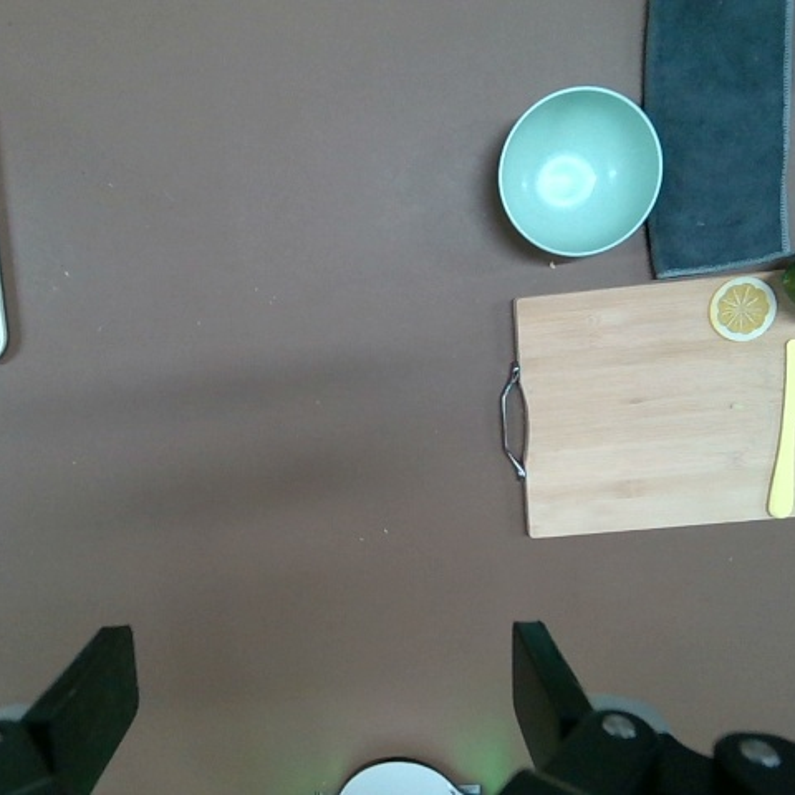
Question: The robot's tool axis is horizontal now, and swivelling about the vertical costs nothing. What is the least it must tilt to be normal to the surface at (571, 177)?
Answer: approx. 86 degrees

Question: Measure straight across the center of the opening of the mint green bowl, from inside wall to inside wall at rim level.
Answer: approx. 12.4 centimetres

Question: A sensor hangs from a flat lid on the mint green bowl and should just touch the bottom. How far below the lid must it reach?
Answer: approx. 3.5 centimetres

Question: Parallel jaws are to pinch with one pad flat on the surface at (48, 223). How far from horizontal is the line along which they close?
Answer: approx. 90 degrees

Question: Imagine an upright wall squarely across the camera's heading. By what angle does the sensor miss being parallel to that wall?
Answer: approx. 79 degrees

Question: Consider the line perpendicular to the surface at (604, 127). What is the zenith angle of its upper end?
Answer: approx. 38 degrees

